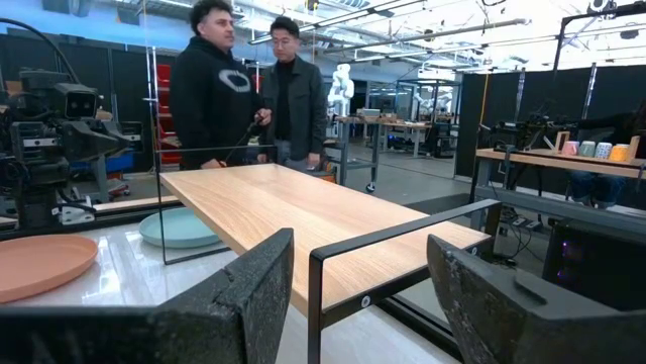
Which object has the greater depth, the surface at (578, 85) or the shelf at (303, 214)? The surface at (578, 85)
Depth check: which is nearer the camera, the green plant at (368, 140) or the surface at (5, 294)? This image doesn't seem to have a green plant in it.
